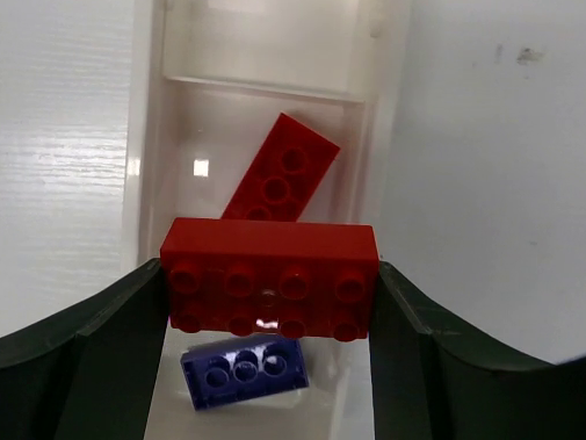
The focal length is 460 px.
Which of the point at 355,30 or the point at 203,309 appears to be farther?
the point at 355,30

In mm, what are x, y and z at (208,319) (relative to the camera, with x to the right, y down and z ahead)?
(-26, 31, 141)

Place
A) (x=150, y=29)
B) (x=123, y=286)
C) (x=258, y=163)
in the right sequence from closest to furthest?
(x=123, y=286) → (x=150, y=29) → (x=258, y=163)

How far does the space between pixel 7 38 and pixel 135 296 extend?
0.573ft

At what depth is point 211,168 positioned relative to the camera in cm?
22.9

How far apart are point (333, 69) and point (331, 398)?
155mm

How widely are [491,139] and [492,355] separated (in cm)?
19.0

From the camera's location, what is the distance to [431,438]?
71 mm

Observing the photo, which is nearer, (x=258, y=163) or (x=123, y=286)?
(x=123, y=286)

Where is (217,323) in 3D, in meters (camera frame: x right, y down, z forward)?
(-0.024, 0.032, 0.142)

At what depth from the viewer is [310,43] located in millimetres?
221

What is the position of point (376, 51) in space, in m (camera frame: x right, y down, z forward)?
(0.033, -0.067, 0.183)

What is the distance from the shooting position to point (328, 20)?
21.9cm

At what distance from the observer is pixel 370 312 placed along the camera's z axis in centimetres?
12.9

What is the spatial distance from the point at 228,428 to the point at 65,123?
17.8 centimetres

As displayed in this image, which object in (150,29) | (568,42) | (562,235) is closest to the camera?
(150,29)

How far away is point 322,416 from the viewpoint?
0.220m

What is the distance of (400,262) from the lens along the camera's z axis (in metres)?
0.249

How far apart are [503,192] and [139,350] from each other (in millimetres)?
203

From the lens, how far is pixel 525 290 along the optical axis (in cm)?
25.7

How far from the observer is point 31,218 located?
0.761 ft

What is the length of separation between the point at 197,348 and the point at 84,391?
16.1cm

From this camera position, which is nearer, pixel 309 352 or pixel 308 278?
pixel 308 278
